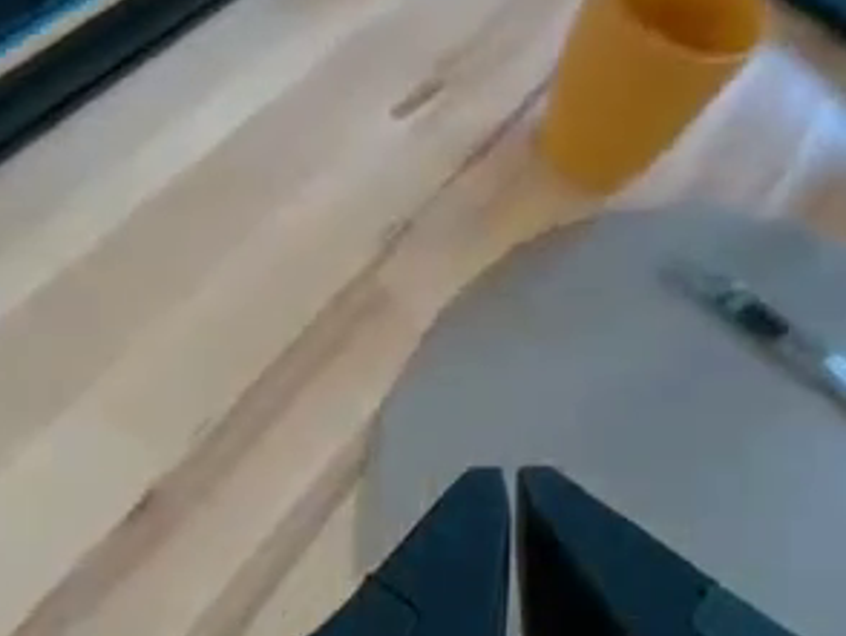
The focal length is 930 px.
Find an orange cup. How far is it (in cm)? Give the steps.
Pixel: (666, 76)
Endpoints: (577, 17), (707, 103)
Size in pixels = √((707 - 577)² + (103 - 17)²) = 156 px
Physical size ≈ 6.6 cm
Depth = focal length × physical size / size in pixels = 930 × 6.6 / 156 = 39.3 cm
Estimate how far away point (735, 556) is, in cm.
38.1
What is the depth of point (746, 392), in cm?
42.3
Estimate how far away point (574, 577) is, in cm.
7.9
